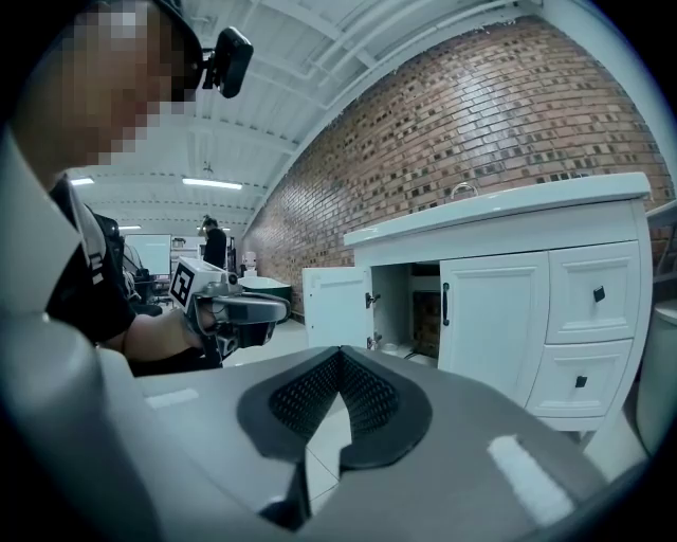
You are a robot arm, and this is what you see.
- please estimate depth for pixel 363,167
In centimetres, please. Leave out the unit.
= 118.3
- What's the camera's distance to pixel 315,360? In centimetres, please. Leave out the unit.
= 8.7
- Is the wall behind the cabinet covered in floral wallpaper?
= No, it's brick
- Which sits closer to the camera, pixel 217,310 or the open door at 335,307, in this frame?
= pixel 217,310
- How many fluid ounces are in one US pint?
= 16 fluid ounces
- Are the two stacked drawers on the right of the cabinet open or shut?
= Shut
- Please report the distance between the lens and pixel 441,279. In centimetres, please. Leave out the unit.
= 41.1
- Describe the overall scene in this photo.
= A white vanity cabinet with a light countertop stands against a brick wall in a large room with a white ceiling. A person with a blurred face and head-mounted gear is at the left, near a handheld device with a black-and-white square marker. Dark gripper jaws are in the foreground, and another person in dark clothing stands in the background.
